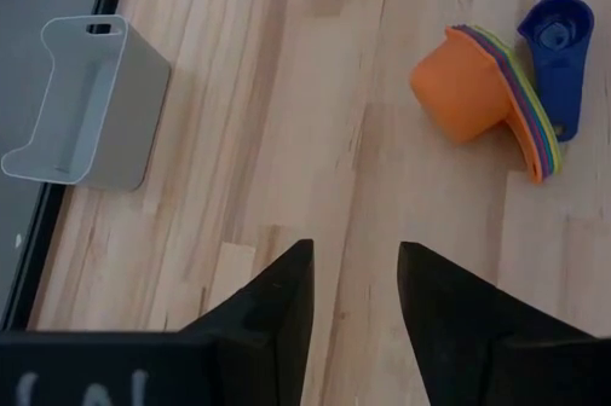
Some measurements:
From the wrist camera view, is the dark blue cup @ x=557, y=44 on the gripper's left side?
no

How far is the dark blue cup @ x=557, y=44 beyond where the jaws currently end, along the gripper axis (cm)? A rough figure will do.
27 cm more.

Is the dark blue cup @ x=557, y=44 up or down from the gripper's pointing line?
It's up.

